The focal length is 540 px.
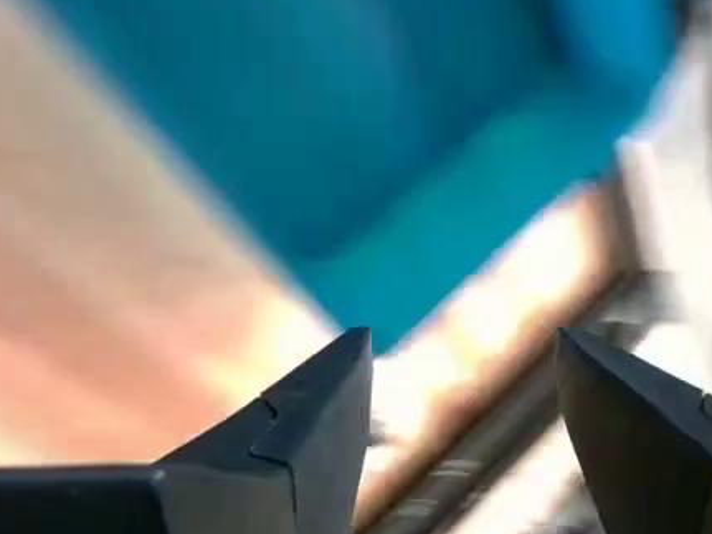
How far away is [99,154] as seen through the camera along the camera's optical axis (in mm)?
202

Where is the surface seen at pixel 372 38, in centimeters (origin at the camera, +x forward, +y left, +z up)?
(22.4, -0.7, 9.6)

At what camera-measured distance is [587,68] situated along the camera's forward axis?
25.4 cm

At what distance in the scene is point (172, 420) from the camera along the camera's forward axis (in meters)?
0.261

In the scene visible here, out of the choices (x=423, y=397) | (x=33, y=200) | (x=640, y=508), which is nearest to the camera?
(x=640, y=508)

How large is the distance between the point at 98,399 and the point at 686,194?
0.401 m

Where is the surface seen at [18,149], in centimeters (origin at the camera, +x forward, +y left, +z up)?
(19.2, 11.1, 3.9)

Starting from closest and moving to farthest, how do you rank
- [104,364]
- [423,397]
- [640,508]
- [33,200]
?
[640,508]
[33,200]
[104,364]
[423,397]

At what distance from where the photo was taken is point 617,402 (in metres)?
0.075

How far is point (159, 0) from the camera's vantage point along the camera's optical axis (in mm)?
189

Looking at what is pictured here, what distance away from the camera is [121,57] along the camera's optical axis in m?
0.192

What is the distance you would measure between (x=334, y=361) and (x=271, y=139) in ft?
0.508

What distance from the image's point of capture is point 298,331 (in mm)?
270

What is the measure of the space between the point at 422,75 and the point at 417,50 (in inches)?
0.43

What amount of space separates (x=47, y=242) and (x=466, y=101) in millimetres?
185

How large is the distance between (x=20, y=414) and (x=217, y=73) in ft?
0.507

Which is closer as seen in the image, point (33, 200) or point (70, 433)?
point (33, 200)

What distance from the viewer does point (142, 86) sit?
19.8 centimetres

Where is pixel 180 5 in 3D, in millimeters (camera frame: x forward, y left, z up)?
(192, 60, 91)

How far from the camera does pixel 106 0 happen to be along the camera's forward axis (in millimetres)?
183

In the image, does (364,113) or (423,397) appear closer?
(364,113)

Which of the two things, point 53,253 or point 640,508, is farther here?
point 53,253

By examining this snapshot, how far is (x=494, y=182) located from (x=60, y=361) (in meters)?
0.197
